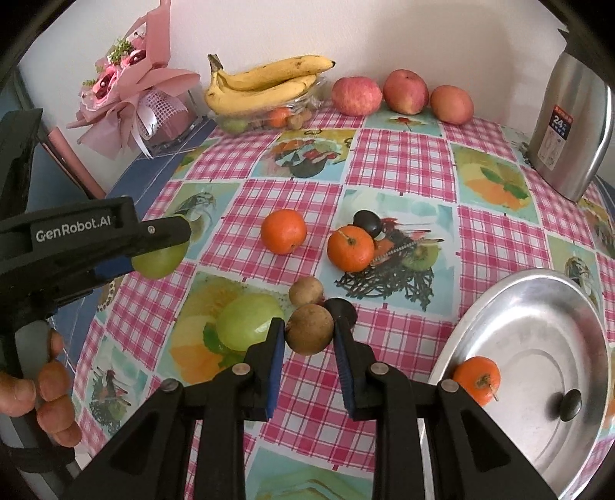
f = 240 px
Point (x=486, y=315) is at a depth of 12.8 cm.
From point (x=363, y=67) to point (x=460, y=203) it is 29.7 cm.
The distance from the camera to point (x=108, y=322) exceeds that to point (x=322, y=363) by 5.9 cm.
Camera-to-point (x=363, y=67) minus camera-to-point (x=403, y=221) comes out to 8.5 cm.
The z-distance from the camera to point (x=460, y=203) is 20.2 cm.
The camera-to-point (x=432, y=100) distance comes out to 26.2 cm.
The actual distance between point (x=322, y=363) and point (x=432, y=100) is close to 39.0 cm.
